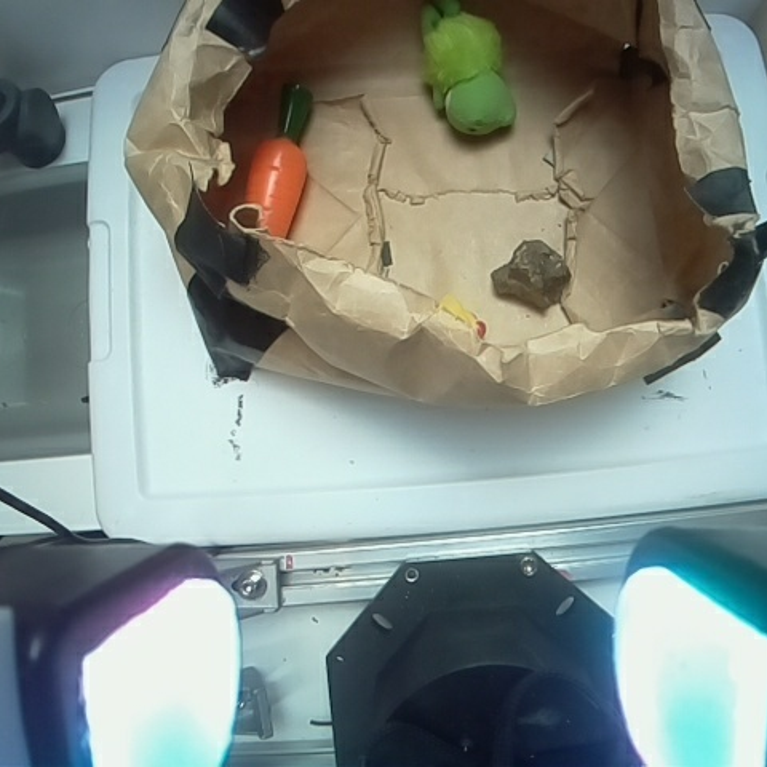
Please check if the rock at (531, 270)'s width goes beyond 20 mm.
Yes.
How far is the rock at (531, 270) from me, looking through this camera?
Around 28.7 cm.
